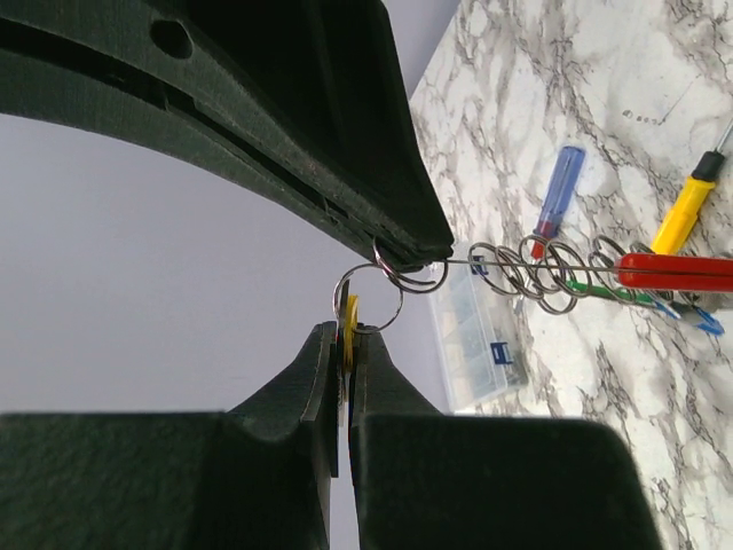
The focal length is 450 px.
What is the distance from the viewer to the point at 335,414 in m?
0.104

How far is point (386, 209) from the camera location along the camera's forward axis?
0.116 meters

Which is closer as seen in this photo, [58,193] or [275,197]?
[275,197]

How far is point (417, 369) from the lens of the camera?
0.732m

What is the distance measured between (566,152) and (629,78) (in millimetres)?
81

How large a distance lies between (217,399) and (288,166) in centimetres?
57.7

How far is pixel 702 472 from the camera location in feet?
1.093

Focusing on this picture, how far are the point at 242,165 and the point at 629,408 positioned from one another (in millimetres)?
407

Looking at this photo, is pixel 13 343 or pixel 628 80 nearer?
pixel 628 80

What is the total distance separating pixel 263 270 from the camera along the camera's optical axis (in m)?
0.710

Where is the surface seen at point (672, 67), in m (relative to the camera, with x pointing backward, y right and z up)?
(-0.357, 0.244, 0.172)

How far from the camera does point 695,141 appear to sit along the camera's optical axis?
33.9 cm

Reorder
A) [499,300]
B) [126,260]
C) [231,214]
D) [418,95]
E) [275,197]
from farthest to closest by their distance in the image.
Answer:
1. [418,95]
2. [231,214]
3. [126,260]
4. [499,300]
5. [275,197]

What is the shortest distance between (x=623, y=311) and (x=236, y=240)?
0.548m

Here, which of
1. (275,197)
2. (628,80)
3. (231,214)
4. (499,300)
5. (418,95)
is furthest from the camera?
(418,95)

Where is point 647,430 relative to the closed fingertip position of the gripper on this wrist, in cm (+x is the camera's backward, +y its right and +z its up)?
(-22.8, 24.3, -10.8)

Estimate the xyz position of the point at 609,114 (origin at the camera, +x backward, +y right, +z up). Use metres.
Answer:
(-0.417, 0.225, 0.156)

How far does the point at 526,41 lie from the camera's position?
0.535 meters

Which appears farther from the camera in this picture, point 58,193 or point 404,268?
point 58,193

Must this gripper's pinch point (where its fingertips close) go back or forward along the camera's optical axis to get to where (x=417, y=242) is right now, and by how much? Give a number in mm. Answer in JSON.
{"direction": "back", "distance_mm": 32}

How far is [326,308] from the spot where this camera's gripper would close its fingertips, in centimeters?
57.5

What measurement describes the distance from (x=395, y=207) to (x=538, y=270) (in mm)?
433

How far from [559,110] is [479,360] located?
29.8cm

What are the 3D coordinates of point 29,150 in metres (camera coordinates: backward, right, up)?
(-0.668, -0.513, 0.195)

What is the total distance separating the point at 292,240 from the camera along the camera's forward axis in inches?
29.25

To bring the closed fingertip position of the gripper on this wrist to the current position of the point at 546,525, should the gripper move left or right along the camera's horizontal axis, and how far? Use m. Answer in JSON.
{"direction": "right", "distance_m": 0.019}

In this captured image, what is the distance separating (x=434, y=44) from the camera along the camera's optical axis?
78.1cm
